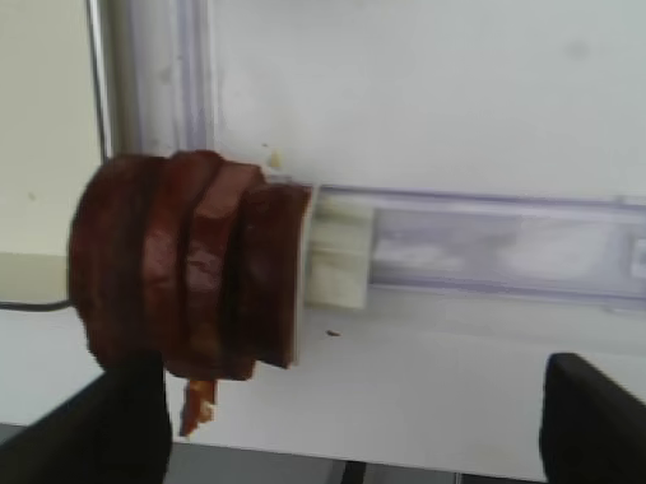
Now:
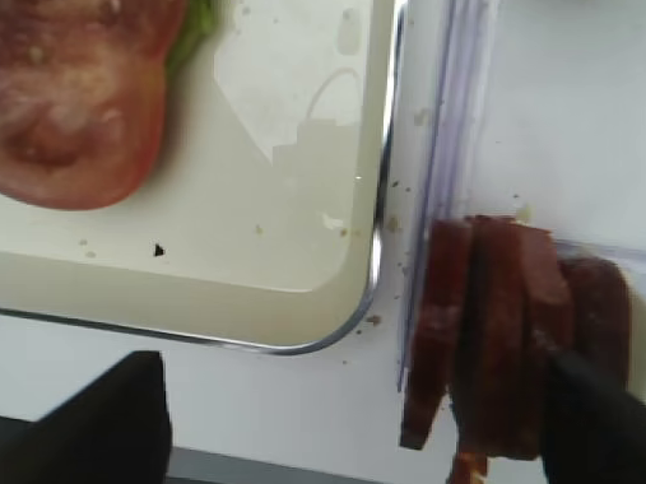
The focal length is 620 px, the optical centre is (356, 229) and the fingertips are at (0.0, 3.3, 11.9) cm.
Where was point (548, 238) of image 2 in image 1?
[251, 171]
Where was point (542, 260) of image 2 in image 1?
[226, 186]
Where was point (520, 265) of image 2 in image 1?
[187, 187]
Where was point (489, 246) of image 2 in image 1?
[162, 171]
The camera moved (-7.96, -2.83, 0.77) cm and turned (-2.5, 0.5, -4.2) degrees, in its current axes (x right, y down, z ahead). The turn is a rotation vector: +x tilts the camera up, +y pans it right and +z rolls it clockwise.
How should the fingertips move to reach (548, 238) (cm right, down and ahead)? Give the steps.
In image 1: (251, 171)
Lens distortion: small
Without the rotation = (251, 171) rotated by (2.5, -0.5, 4.2) degrees = (250, 136)
Parallax in x = 250 − 548 = -298 px
Pixels from centre = 250 − 356 = -106 px
Depth = (focal length × move right − pixels from centre × move ahead) / parallax = (620 × (-7.96) − (-106) × 0.77) / (-298) = (-4935.2 − (-81.62)) / (-298) = -4853.58 / (-298) = 16.3 cm
Right of the camera = (x − centre x) × depth / focal length = (548 − 356) × 16.3 / 620 = 5.0 cm
Down from the camera = (y − centre y) × depth / focal length = (238 − 229) × 16.3 / 620 = 0.2 cm
From the fingertips = (right, down, depth) − fingertips = (5.0, 0.2, 16.3) − (0.0, 3.3, 11.9) = (5.0, -3.1, 4.4) cm
Would closing now pinch that exact spot? no
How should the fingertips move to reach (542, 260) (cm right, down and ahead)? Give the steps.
In image 1: (226, 186)
Lens distortion: small
Without the rotation = (226, 186) rotated by (2.5, -0.5, 4.2) degrees = (224, 149)
Parallax in x = 224 − 542 = -318 px
Pixels from centre = 224 − 356 = -132 px
Depth = (focal length × move right − pixels from centre × move ahead) / parallax = (620 × (-7.96) − (-132) × 0.77) / (-318) = (-4935.2 − (-101.64)) / (-318) = -4833.56 / (-318) = 15.2 cm
Right of the camera = (x − centre x) × depth / focal length = (542 − 356) × 15.2 / 620 = 4.6 cm
Down from the camera = (y − centre y) × depth / focal length = (260 − 229) × 15.2 / 620 = 0.8 cm
From the fingertips = (right, down, depth) − fingertips = (4.6, 0.8, 15.2) − (0.0, 3.3, 11.9) = (4.6, -2.5, 3.3) cm
Would closing now pinch that exact spot? no
